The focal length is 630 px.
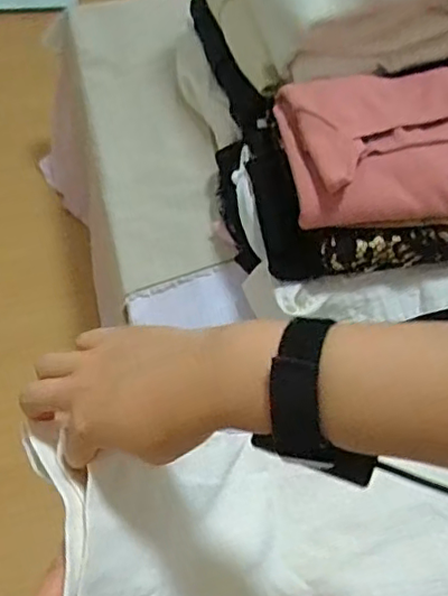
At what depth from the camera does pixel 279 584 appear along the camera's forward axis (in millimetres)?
533

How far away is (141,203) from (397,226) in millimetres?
347

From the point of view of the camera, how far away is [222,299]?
0.72 metres

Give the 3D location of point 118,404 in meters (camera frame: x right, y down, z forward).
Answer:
(-0.059, 0.060, 0.344)

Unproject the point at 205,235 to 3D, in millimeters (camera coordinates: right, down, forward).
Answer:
(-23, -71, 766)

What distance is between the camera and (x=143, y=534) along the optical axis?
0.41m

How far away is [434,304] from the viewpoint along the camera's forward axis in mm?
626

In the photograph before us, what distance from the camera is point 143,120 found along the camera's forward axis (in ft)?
2.88

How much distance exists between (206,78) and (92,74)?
0.660 feet

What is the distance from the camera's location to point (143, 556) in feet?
1.32

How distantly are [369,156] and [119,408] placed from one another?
14.06 inches

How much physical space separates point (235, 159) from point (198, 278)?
0.14 m

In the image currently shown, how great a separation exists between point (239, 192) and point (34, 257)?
0.71 m

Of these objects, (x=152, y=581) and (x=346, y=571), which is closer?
(x=152, y=581)

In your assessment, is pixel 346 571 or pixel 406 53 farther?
pixel 406 53

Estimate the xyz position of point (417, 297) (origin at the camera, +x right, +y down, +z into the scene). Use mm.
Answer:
(187, 2, 628)

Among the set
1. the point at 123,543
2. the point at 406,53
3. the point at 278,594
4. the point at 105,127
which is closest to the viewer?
the point at 123,543

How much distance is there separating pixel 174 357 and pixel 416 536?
33.2cm

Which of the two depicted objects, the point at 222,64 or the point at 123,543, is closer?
the point at 123,543

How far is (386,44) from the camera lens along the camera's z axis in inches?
26.59

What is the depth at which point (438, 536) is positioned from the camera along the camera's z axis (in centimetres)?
53.8

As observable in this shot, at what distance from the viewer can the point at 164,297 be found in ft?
2.44

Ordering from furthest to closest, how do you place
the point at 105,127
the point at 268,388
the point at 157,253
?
1. the point at 105,127
2. the point at 157,253
3. the point at 268,388
